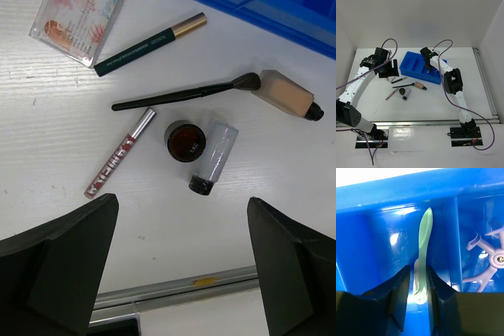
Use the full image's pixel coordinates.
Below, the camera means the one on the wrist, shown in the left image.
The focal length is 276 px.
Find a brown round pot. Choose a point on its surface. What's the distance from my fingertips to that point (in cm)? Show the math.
Where the fingertips would meet: at (180, 201), depth: about 14.9 cm
Brown round pot: at (185, 140), depth: about 31.6 cm
Ahead = object depth - fingertip depth = 31.6 - 14.9 = 16.7 cm
Right of the fingertips: about -0.2 cm
Down from the fingertips: about -5.1 cm
Distance = sqrt(ahead^2 + right^2 + down^2) = sqrt(16.7^2 + (-0.2)^2 + (-5.1)^2) = 17.5 cm
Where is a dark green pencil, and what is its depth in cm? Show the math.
Position in the image: (149, 45)
Edges: (96, 72), (205, 16)
Apparent size = sqrt((205 - 96)^2 + (72 - 16)^2) = 123 px
Real size: about 13.2 cm
Depth = focal length * real size / apparent size = 276 * 13.2 / 123 = 29.6 cm
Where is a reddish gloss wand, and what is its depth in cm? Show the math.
Position in the image: (118, 154)
Edges: (87, 196), (152, 109)
Apparent size = sqrt((152 - 87)^2 + (196 - 109)^2) = 109 px
Real size: about 13.1 cm
Depth = focal length * real size / apparent size = 276 * 13.1 / 109 = 33.2 cm
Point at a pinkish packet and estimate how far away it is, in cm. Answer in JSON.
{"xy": [73, 24], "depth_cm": 26.7}
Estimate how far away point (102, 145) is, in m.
0.33
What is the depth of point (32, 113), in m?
0.30
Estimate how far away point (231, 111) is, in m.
0.35
